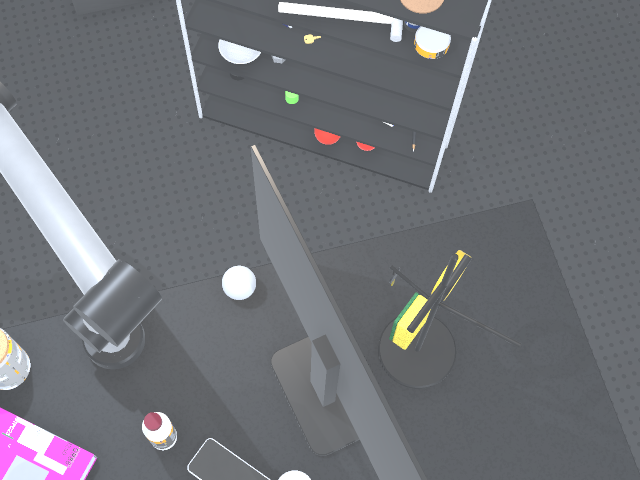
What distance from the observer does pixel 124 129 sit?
291.0cm

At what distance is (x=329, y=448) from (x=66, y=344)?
54.3cm

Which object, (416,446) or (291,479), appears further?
(416,446)

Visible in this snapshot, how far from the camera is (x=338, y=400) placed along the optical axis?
1787 millimetres

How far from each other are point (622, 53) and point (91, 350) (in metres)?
2.047

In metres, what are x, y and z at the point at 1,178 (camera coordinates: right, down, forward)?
(-0.951, -0.184, 2.839)

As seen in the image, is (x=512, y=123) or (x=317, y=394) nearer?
(x=317, y=394)

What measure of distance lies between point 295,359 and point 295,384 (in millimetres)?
49

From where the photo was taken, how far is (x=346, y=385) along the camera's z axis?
5.191ft

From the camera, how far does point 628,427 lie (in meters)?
2.587

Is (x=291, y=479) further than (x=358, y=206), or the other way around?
(x=358, y=206)

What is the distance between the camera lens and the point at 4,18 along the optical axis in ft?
10.027

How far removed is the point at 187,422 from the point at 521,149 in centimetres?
155.2

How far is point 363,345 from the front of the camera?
1.840m

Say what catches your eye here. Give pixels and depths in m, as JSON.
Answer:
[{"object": "bottle", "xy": [159, 430], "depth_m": 1.649}, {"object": "sponge", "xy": [405, 321], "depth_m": 1.473}]

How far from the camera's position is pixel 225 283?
1.826 meters

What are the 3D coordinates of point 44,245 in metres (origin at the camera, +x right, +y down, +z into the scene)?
(-0.800, 0.016, 2.759)

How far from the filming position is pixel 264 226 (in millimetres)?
1716
